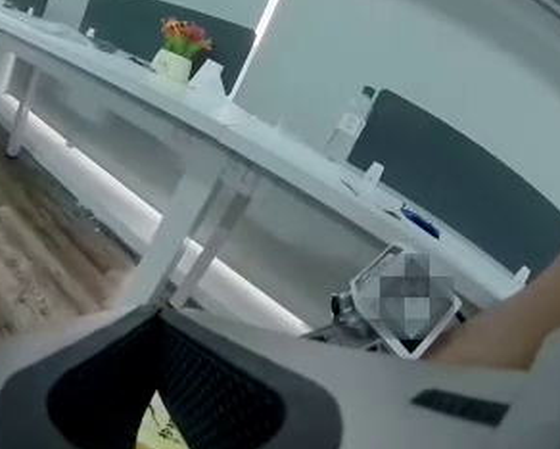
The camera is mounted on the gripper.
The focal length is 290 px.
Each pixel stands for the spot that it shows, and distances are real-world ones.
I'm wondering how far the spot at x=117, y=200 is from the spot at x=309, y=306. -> 1031 mm
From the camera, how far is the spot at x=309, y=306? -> 1363 mm
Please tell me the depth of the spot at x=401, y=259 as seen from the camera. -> 243 mm
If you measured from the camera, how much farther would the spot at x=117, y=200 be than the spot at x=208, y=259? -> 250 mm
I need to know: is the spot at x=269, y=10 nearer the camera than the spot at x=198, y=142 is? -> nope
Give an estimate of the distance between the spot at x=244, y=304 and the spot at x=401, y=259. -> 1078 mm
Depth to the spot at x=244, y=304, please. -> 1250 mm
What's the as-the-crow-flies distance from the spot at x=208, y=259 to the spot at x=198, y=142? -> 692 mm
